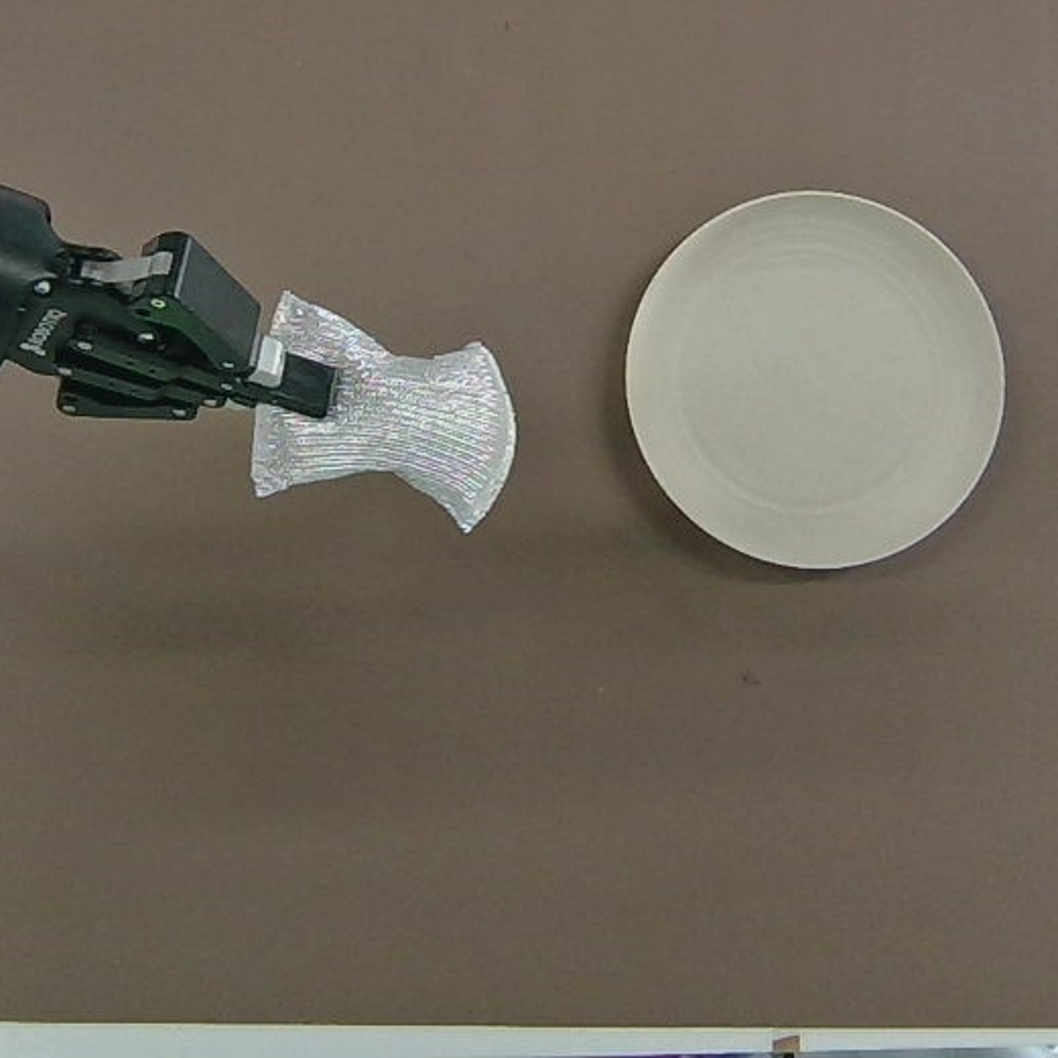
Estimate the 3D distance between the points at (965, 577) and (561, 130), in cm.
36.9
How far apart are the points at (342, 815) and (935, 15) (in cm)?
61.4
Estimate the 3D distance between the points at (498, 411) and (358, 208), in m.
0.311
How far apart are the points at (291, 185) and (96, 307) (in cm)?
38.4
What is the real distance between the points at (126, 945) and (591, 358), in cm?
44.2
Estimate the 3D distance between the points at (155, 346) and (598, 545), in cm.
39.8
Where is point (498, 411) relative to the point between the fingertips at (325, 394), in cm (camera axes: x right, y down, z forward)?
7.1, 0.8, 2.7
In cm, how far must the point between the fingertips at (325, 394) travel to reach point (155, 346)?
7.9
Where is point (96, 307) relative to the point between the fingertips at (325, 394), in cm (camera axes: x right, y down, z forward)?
-7.4, -3.5, -7.1
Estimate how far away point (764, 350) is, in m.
0.848
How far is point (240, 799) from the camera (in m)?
0.826
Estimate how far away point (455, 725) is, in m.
0.833
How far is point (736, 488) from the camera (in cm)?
84.1
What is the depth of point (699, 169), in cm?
87.2
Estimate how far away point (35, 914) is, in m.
0.816
